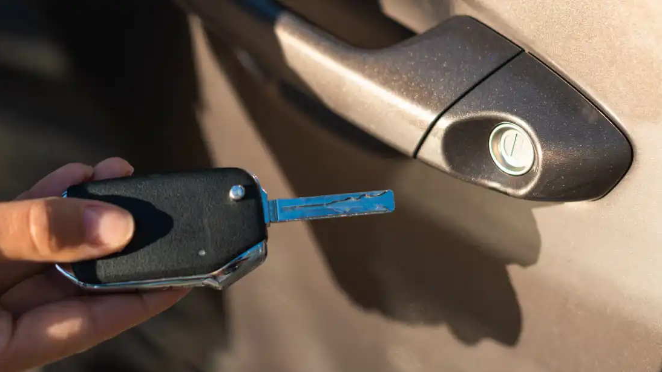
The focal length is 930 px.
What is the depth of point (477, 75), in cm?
31.4
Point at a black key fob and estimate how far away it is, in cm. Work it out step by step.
Pixel: (199, 227)
Endpoints: (57, 267), (393, 194)
Apparent span = √((393 - 57)² + (267 - 194)²) = 344 px
Actual span ≈ 11.6 cm
Distance = focal length · actual span / apparent span = 930 · 11.6 / 344 = 31.4 cm
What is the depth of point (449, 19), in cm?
32.5
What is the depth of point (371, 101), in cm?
33.1
